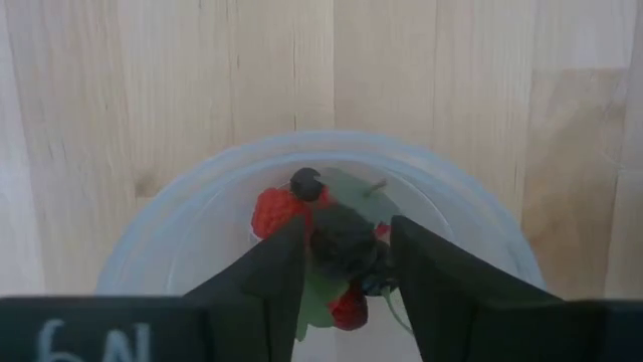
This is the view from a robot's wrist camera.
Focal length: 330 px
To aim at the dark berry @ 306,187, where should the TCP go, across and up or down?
0.017 m left and 0.007 m up

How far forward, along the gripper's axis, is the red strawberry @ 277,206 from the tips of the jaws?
about 0.023 m

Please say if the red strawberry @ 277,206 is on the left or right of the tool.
left

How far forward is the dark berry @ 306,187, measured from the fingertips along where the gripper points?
about 0.026 m

